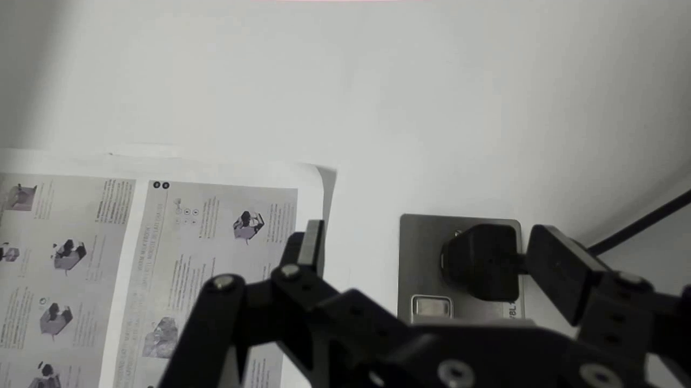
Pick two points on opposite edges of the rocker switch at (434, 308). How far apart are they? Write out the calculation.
Real size: about 2.8 cm
Endpoints: (411, 308), (451, 308)
Size in the image = 451 - 411 = 40 px
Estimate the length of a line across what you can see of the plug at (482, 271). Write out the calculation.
Real size: about 4.9 cm
Endpoints: (481, 299), (485, 224)
Size in the image = sqrt((485 - 481)^2 + (299 - 224)^2) = 75 px
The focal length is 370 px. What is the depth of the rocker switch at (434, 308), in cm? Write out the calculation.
Depth = focal length * real size / size in the image = 370 * 2.8 / 40 = 25.9 cm
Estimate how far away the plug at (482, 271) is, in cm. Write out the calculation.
Depth = focal length * real size / size in the image = 370 * 4.9 / 75 = 24.2 cm
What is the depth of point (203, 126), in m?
0.30
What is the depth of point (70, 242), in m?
0.28
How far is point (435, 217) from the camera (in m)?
0.27
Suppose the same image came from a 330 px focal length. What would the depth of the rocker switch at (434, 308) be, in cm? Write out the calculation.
Depth = focal length * real size / size in the image = 330 * 2.8 / 40 = 23.1 cm
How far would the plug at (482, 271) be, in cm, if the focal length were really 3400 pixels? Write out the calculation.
Depth = focal length * real size / size in the image = 3400 * 4.9 / 75 = 222.1 cm
